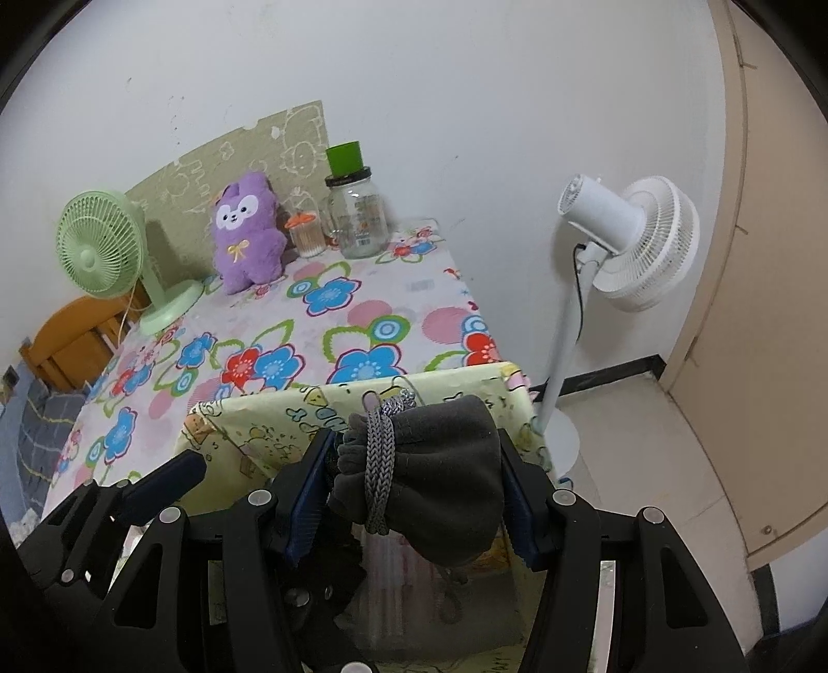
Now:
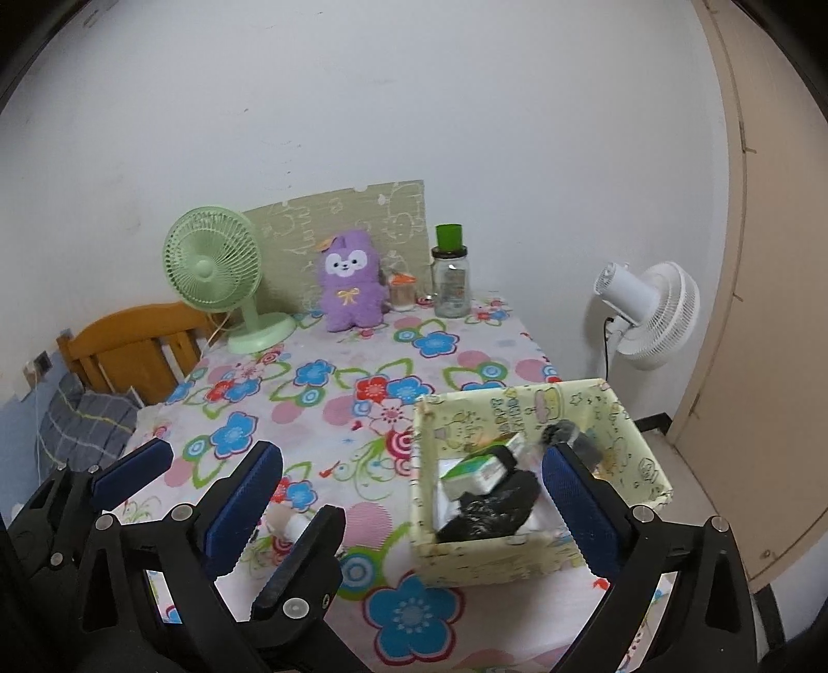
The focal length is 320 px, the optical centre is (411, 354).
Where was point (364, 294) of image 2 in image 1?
[255, 246]
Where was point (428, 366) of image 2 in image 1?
[309, 328]
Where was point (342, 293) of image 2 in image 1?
[232, 248]
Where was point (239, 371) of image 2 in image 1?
[140, 357]
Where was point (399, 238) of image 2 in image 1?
[301, 172]
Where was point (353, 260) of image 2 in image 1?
[243, 208]
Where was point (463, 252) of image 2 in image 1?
[365, 174]
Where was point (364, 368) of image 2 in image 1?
[242, 339]
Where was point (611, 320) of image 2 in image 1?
[583, 247]
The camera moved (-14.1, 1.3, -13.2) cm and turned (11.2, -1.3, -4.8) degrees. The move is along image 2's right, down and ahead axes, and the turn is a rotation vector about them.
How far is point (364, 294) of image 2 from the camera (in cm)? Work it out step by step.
Same point in image 1: (255, 246)
Lens distortion: too large to triangulate
Depth ≈ 62.7 cm
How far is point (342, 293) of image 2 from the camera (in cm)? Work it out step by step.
Same point in image 1: (232, 248)
Lens distortion: too large to triangulate
Depth ≈ 62.1 cm
